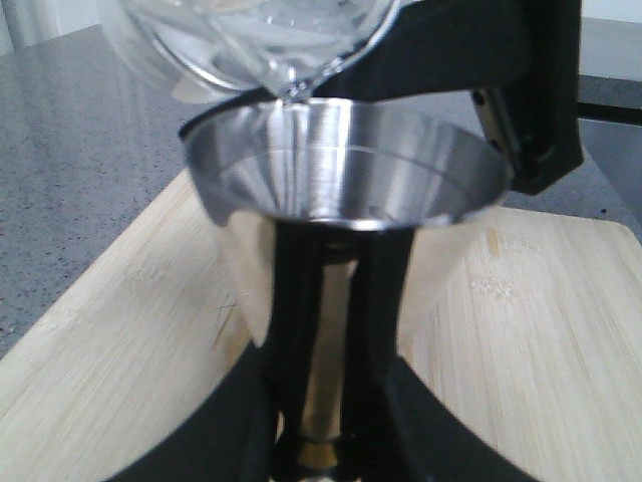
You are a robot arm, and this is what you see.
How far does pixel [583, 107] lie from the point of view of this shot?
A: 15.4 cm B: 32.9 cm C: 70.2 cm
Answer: C
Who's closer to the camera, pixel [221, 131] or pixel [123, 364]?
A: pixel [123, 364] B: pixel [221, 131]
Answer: B
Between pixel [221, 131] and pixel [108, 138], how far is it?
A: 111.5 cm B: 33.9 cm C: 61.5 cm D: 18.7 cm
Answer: B
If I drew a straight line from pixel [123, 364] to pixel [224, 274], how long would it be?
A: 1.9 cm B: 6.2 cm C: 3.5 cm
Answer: B
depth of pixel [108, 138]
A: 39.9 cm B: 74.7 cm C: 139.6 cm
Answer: A
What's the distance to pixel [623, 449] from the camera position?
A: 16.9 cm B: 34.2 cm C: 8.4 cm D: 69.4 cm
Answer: A
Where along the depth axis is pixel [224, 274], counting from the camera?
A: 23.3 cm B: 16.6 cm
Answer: A
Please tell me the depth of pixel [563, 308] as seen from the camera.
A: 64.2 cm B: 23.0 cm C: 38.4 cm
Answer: B
